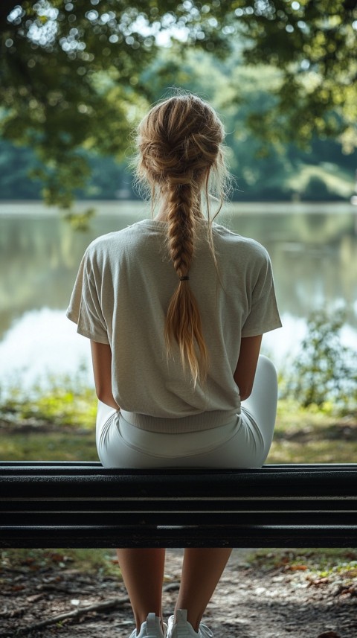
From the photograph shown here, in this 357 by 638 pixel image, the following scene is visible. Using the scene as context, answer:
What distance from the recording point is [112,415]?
7.09 feet

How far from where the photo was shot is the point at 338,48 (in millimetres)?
7879

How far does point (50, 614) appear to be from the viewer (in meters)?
2.68

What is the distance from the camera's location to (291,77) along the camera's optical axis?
28.2 ft

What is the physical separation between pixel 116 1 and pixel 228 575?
652 cm

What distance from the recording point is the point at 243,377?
7.03 ft

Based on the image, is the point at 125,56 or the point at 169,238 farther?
the point at 125,56

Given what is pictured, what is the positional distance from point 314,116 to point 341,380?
10.4ft

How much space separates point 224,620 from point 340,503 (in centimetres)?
91

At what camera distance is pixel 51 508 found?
2029mm

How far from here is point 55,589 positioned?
291 centimetres

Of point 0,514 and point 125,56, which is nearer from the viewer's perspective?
point 0,514

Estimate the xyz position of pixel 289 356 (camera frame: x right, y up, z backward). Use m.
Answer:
(1.27, -0.43, -8.70)

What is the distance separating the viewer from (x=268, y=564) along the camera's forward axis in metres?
3.21

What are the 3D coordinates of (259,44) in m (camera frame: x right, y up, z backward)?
(0.86, 2.90, -8.02)

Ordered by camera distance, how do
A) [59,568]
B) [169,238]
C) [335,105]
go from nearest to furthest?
[169,238] → [59,568] → [335,105]

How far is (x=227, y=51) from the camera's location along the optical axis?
8.77 metres

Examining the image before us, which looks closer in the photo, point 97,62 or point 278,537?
point 278,537

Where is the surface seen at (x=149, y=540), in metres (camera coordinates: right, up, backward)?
(-0.08, -0.59, -2.01)

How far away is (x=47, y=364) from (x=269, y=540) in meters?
9.12

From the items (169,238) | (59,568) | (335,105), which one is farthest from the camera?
(335,105)

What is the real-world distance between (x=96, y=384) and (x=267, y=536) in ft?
2.07

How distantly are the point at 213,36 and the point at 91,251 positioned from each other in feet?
24.0
